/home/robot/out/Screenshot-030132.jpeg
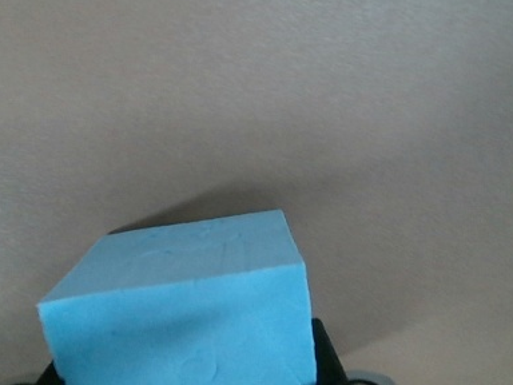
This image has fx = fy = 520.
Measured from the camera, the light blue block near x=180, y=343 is 119 millimetres away.
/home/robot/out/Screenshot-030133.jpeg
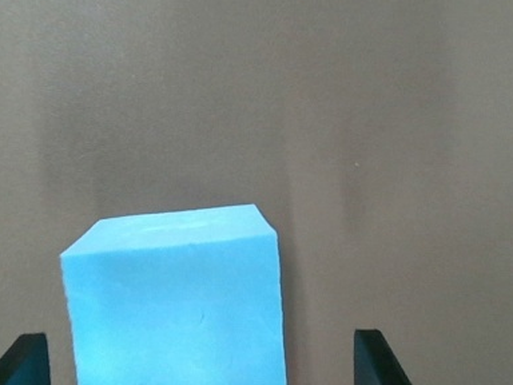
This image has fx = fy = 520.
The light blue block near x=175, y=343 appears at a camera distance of 146 millimetres.
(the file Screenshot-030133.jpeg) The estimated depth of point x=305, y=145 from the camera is 207 millimetres.
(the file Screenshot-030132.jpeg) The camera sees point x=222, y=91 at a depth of 169 millimetres.
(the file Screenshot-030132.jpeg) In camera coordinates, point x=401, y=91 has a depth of 171 millimetres.
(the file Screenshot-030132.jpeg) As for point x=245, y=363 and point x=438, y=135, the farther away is point x=438, y=135.
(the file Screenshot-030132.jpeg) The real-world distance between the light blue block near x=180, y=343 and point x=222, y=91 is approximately 84 millimetres.
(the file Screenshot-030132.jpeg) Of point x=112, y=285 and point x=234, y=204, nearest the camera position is point x=112, y=285.
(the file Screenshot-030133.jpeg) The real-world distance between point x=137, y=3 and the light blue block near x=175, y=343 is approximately 126 millimetres.
